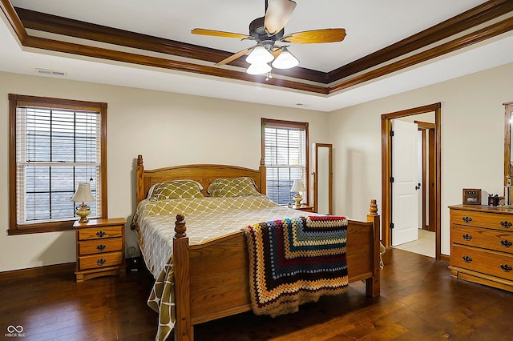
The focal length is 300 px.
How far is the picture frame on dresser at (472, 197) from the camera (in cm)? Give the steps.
Opposite edges: (462, 196), (481, 196)
Real size ≈ 21.8 cm
Apparent size = 481 - 462 = 19 px
Depth = focal length × real size / apparent size = 300 × 21.8 / 19 = 344.2 cm
